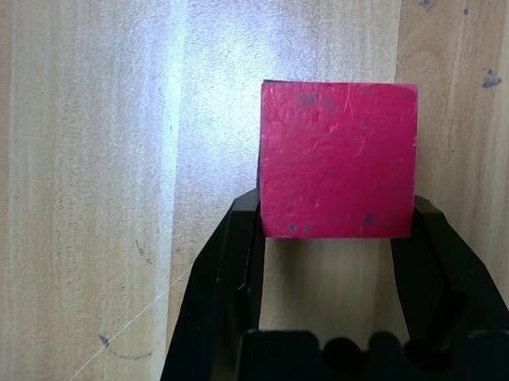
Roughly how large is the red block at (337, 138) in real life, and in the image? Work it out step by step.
Real size ≈ 4.1 cm
Opposite edges: (336, 237), (339, 83)
Apparent size = sqrt((339 - 336)^2 + (237 - 83)^2) = 154 px
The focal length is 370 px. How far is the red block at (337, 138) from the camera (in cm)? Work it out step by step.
Depth = focal length * real size / apparent size = 370 * 4.1 / 154 = 9.9 cm
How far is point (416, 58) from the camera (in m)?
0.142
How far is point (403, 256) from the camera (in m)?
0.110
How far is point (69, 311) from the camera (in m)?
0.150
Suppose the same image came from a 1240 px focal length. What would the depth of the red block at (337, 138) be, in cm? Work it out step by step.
Depth = focal length * real size / apparent size = 1240 * 4.1 / 154 = 33.0 cm
